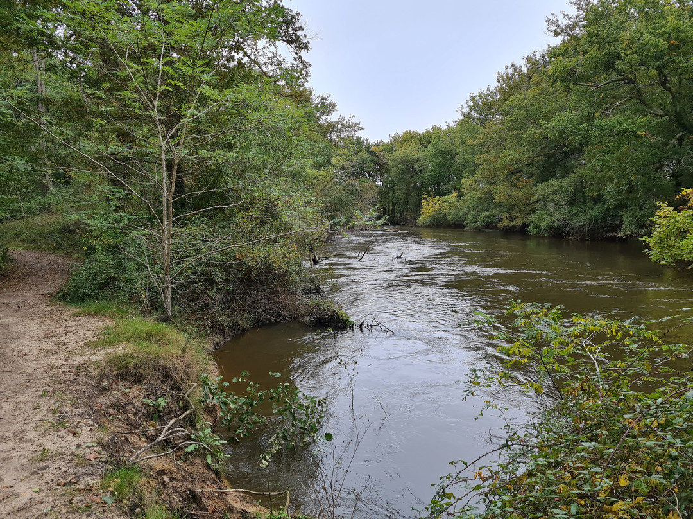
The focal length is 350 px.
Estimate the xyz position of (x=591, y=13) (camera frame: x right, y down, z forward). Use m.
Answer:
(13.15, -13.15, 18.73)

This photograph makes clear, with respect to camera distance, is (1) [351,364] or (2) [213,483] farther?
(1) [351,364]

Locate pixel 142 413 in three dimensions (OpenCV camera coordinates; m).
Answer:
(-2.39, 1.80, 4.11)

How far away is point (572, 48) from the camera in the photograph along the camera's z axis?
63.4ft

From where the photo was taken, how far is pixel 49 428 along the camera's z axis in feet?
11.2

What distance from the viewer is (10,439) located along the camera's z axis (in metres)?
3.18

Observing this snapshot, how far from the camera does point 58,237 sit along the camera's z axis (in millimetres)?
15234

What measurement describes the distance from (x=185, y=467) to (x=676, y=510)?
12.6 ft

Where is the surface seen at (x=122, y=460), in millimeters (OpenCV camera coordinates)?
(-2028, 1819, 3162)

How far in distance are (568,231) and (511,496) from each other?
29396mm

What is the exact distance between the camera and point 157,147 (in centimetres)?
630

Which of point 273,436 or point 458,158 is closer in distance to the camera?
point 273,436

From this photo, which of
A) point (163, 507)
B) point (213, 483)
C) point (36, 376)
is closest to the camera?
point (163, 507)

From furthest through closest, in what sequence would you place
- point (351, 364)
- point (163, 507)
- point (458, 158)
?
point (458, 158), point (351, 364), point (163, 507)

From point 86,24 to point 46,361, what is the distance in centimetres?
465

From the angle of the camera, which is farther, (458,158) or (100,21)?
(458,158)

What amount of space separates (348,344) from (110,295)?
5.53 metres

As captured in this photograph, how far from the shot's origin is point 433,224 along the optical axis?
48719 millimetres

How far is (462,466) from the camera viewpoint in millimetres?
4348

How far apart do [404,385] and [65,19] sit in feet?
26.1

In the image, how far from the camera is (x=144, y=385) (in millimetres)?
4559

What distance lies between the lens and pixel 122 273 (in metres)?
8.16

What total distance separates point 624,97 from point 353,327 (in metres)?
20.2
